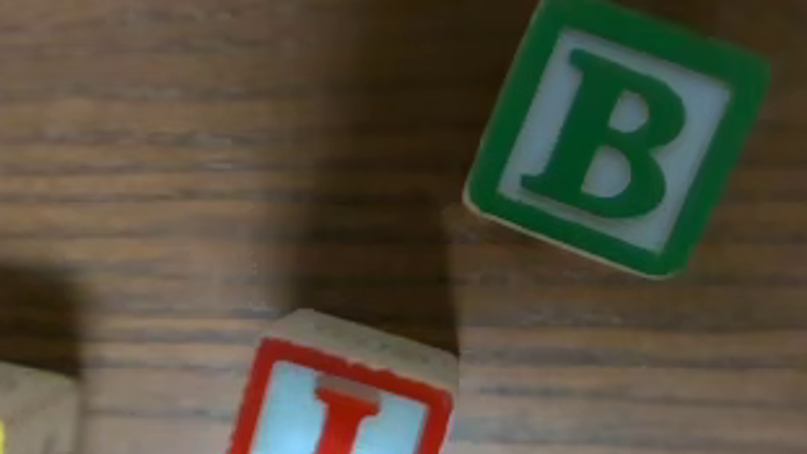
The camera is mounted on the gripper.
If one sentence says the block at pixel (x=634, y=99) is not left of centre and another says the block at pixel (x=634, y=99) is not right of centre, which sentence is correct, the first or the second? The first.
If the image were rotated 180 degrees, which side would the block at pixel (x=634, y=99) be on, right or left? Left.
